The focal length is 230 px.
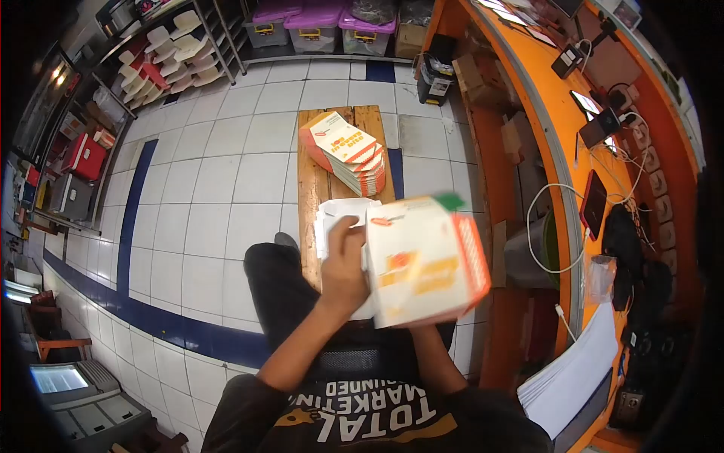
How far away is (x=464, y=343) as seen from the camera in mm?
999

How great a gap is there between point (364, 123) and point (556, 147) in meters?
0.599

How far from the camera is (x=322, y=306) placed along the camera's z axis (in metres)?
0.326

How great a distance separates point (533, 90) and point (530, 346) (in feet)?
3.003

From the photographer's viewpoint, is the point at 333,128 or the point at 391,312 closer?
the point at 391,312

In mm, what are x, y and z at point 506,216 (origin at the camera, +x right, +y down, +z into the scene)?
(611, -38, 804)

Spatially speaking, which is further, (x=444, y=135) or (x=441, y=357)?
(x=444, y=135)

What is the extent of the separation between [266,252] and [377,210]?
1.203 ft

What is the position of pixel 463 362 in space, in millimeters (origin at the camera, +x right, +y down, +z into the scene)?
(575, 733, 991)

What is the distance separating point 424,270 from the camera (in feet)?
0.815

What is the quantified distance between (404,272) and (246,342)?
3.407 feet

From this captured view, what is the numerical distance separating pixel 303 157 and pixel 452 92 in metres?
1.253

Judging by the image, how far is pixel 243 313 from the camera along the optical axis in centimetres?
98.0

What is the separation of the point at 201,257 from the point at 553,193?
1.413 m

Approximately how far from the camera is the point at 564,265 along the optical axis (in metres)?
0.297

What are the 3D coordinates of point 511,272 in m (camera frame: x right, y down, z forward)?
(0.563, 0.170, 0.699)

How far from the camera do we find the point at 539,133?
1.151 feet

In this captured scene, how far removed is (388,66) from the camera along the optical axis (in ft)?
4.372

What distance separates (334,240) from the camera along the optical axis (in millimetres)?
291

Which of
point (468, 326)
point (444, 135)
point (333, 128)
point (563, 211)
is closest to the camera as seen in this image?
point (563, 211)

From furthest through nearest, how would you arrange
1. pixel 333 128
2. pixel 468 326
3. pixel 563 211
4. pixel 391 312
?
1. pixel 468 326
2. pixel 333 128
3. pixel 563 211
4. pixel 391 312

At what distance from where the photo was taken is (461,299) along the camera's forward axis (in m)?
0.236
